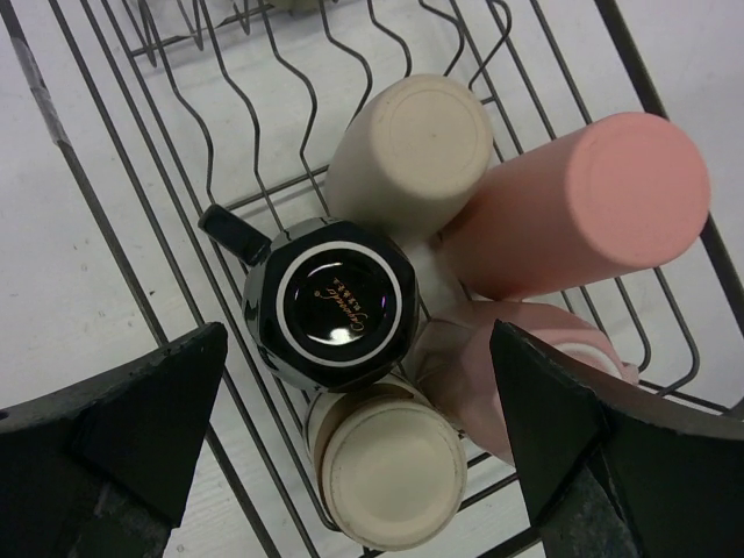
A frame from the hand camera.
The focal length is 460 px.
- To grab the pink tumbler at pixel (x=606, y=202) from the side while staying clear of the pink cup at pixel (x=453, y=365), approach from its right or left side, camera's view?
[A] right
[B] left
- A
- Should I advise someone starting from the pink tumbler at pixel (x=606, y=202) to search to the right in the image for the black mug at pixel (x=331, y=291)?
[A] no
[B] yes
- A
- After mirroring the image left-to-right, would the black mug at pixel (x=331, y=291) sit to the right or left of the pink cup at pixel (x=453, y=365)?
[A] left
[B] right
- B
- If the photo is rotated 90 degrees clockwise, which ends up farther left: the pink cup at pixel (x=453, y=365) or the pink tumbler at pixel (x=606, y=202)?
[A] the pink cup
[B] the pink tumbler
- A
